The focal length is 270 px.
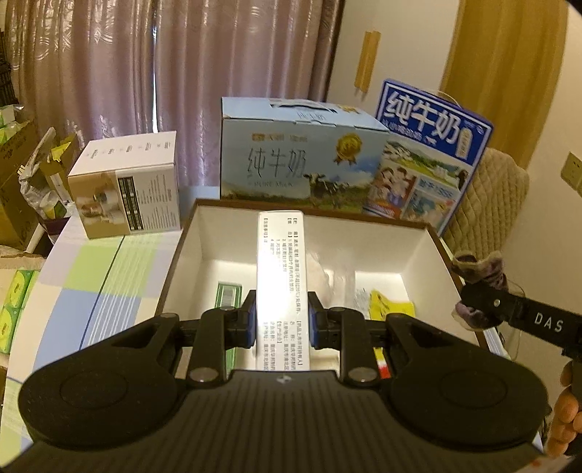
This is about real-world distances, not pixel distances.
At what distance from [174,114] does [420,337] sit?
4.501 ft

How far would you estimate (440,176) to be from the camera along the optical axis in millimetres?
467

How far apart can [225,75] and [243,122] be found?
3.197ft

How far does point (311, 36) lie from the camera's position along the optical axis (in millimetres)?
969

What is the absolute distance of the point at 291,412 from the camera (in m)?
0.049

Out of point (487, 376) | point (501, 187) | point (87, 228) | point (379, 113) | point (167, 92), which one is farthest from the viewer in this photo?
point (167, 92)

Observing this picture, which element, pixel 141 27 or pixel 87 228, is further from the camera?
pixel 141 27

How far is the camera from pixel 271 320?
128 mm

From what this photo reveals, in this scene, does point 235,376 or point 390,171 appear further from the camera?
point 390,171

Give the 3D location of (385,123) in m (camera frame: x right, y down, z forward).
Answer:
(0.187, -0.204, 0.459)

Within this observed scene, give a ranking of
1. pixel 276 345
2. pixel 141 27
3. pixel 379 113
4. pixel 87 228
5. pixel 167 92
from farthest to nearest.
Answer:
pixel 167 92, pixel 141 27, pixel 379 113, pixel 87 228, pixel 276 345

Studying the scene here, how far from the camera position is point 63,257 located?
351mm

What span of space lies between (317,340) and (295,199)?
0.377 m

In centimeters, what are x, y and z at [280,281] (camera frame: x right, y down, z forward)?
(-0.2, 2.5, 13.6)

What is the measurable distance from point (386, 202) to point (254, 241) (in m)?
0.316

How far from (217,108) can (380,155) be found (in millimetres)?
1012

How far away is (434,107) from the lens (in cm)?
39.9

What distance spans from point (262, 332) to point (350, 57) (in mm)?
1097

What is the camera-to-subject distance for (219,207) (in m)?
0.347

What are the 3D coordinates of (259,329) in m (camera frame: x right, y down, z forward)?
(-0.012, 0.047, 0.126)

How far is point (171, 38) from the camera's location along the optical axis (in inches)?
35.19

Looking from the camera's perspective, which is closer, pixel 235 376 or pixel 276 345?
pixel 235 376

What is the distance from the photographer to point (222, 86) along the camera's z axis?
113.3 cm
